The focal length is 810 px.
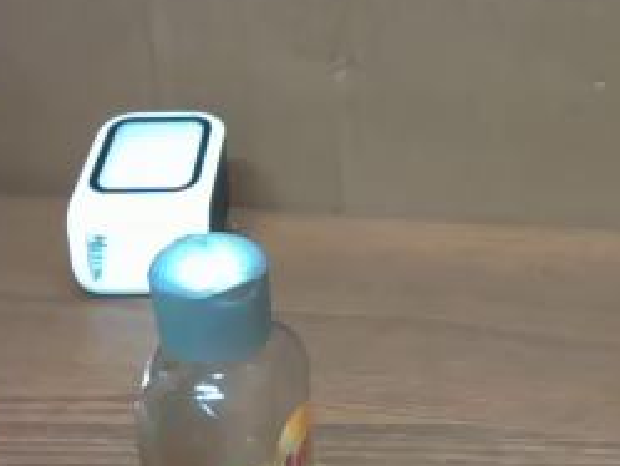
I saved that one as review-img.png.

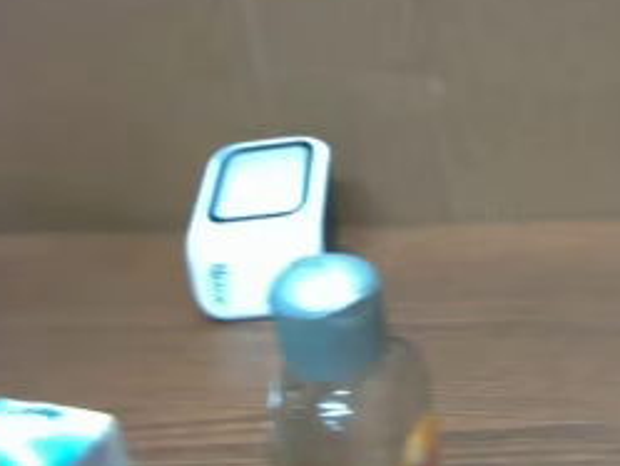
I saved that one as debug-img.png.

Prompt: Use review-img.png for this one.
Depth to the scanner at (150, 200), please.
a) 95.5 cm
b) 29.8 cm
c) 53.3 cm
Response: c) 53.3 cm

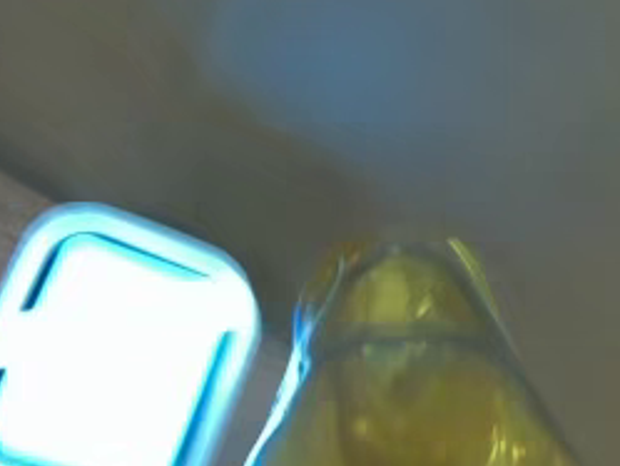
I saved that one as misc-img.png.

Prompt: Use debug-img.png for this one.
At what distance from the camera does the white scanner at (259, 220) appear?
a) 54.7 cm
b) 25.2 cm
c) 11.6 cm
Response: a) 54.7 cm

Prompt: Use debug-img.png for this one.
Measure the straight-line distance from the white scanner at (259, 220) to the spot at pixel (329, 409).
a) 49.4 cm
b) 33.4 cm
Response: b) 33.4 cm

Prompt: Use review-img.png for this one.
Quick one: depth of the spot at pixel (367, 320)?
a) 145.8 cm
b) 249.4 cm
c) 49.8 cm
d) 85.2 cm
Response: c) 49.8 cm

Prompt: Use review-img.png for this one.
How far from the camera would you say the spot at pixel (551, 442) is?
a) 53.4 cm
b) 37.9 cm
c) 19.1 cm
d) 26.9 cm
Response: b) 37.9 cm

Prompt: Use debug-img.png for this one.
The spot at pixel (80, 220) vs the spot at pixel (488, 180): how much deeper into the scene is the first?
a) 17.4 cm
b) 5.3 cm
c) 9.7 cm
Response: a) 17.4 cm

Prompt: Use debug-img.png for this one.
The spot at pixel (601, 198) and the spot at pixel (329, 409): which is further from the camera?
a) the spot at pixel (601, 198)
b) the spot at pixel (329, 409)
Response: a) the spot at pixel (601, 198)

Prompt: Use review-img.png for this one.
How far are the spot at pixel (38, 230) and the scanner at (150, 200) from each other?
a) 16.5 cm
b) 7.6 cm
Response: a) 16.5 cm

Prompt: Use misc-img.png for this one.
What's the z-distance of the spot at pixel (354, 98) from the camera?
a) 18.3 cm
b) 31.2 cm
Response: b) 31.2 cm

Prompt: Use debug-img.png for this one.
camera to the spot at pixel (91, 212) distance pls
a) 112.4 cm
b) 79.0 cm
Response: b) 79.0 cm

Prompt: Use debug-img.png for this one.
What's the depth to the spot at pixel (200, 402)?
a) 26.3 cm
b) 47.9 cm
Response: b) 47.9 cm

